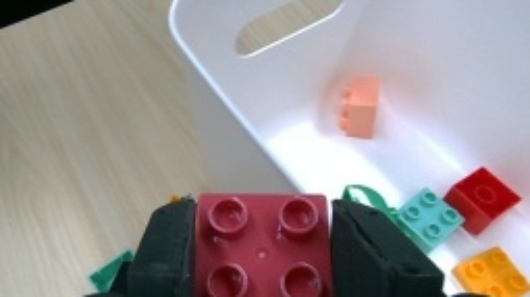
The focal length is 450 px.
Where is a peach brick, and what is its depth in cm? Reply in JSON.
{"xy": [360, 106], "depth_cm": 31.5}
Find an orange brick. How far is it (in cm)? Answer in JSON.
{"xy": [493, 273], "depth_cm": 27.1}
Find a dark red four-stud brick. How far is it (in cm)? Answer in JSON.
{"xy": [262, 260], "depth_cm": 9.8}
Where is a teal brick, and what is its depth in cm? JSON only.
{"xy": [427, 214], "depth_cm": 28.3}
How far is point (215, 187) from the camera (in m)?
0.308
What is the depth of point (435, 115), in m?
0.323
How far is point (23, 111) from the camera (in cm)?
38.1
